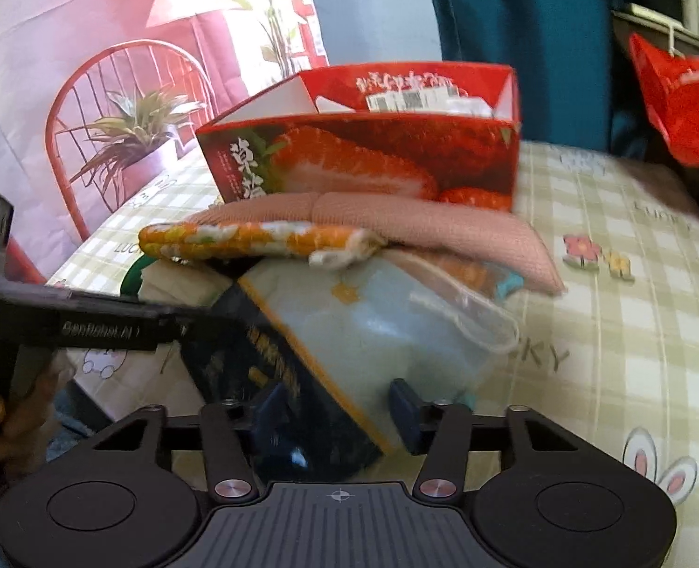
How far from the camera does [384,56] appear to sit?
1.736m

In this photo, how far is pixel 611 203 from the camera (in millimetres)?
326

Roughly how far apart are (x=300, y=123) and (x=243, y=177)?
0.342 feet

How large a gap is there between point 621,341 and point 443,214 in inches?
6.91

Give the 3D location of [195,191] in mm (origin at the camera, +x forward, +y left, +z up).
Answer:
(508, 244, 151)

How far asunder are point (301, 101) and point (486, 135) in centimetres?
33.9

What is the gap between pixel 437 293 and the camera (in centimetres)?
19.4

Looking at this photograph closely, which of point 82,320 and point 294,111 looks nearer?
point 82,320

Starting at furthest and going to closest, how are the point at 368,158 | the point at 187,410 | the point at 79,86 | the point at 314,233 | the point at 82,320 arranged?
the point at 79,86 > the point at 368,158 > the point at 187,410 > the point at 314,233 > the point at 82,320

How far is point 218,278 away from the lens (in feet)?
0.846

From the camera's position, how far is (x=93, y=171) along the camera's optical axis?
505mm

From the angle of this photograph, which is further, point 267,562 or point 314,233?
point 314,233

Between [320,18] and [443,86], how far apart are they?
1818mm

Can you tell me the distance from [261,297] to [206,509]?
0.169 metres

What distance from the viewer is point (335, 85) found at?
17.71 inches

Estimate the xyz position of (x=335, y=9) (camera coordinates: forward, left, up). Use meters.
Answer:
(1.564, 0.060, 1.606)

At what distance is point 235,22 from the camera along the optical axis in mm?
663

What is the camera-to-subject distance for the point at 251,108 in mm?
383

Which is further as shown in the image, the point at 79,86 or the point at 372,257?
the point at 79,86

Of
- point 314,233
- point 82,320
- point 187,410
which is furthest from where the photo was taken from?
point 187,410

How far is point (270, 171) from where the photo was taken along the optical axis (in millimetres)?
322

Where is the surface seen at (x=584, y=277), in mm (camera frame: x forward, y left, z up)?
(261, -209, 9)

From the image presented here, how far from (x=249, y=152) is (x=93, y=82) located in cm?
46.7
